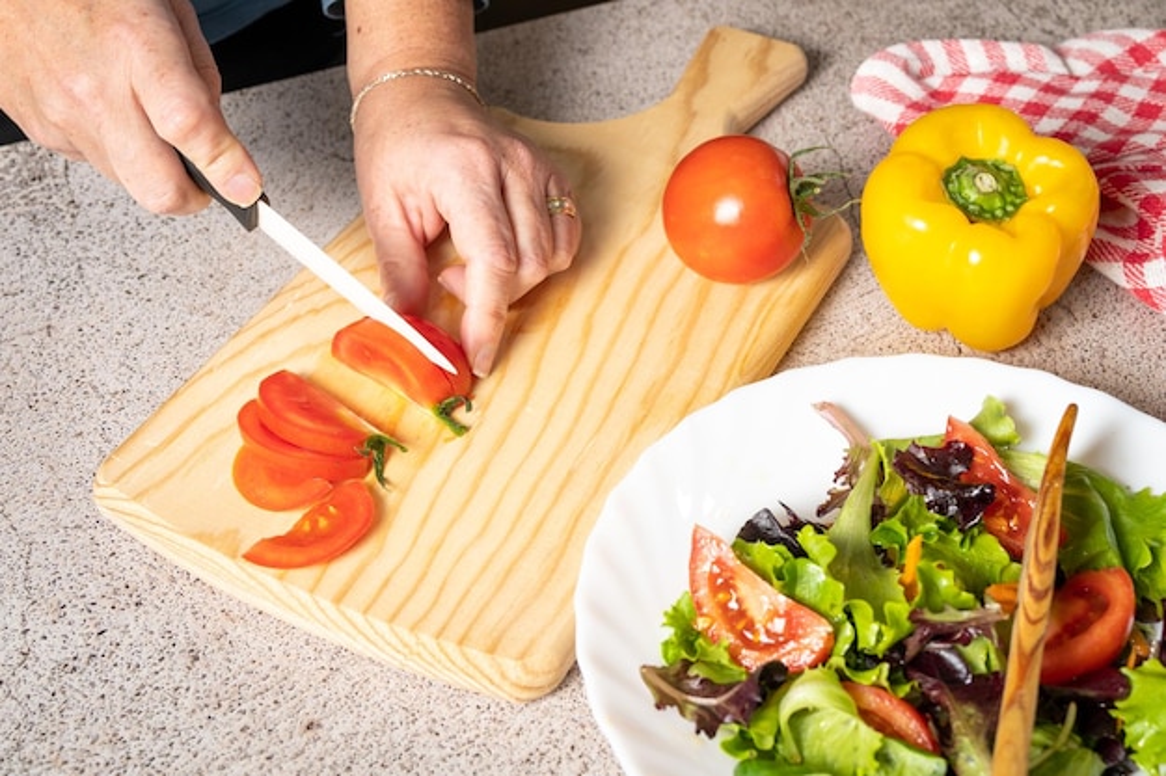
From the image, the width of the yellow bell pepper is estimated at 4 in.
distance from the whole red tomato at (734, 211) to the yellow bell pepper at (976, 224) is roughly 4 in
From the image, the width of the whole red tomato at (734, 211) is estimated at 3 in.
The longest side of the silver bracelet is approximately 2 in.
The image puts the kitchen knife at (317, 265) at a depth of 34 in.
